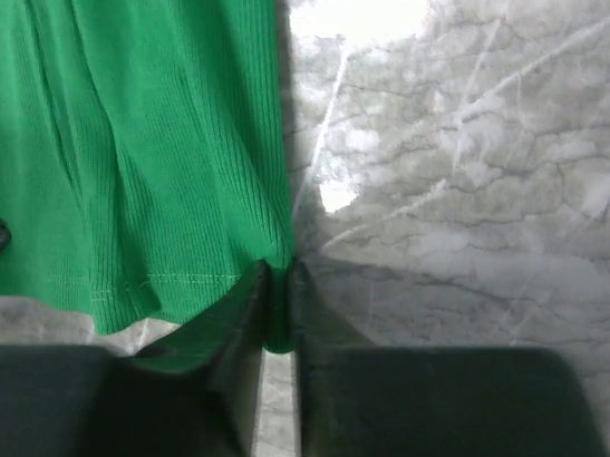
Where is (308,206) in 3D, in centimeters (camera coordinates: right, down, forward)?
(0.1, -0.7, 14.3)

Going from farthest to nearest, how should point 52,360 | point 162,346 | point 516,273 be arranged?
1. point 516,273
2. point 162,346
3. point 52,360

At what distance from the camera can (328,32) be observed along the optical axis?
0.404 ft

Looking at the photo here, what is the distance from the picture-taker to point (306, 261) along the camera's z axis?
0.150m

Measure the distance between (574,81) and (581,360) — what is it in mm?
74

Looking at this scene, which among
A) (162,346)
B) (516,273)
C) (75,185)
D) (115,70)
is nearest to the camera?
(162,346)

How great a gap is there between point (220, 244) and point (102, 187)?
51mm

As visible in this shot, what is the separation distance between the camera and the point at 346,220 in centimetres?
13.8

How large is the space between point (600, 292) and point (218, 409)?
102 millimetres

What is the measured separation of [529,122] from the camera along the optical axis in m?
0.109

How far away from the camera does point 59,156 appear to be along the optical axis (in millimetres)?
173

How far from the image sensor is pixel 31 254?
202mm

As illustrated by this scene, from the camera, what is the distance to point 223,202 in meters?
0.145

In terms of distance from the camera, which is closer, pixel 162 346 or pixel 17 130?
pixel 162 346

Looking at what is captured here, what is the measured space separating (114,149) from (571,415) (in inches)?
6.51

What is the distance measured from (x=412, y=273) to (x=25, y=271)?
184mm

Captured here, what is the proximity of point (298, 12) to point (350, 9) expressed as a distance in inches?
0.63

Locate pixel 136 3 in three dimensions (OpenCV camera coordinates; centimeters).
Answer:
(-5.7, -7.6, 14.4)

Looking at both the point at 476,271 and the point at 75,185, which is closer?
the point at 476,271

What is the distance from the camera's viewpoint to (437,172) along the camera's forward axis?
0.400 feet

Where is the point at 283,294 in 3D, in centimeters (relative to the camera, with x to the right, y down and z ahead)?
(-0.7, 2.2, 14.5)

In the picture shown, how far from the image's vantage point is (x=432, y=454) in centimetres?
3.0
